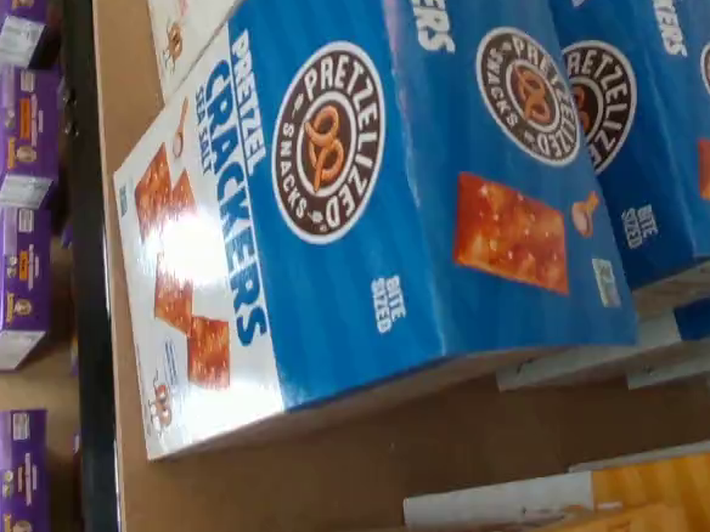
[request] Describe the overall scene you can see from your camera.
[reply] Several blue and white boxes of Pretzelized pretzel crackers are lying on a brown surface, with the nearest one filling much of the view. Purple boxes sit on the far left beyond a black strip, and part of some yellow and white packaging shows at the bottom right.
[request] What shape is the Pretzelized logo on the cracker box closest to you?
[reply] The logo is round.
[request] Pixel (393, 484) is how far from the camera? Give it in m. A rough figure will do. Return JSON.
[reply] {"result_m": 0.39}
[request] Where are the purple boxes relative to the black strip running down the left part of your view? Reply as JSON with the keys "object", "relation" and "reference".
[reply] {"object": "purple boxes", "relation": "to the left of", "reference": "black strip"}
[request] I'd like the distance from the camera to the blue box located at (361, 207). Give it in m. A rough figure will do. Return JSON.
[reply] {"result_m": 0.20}
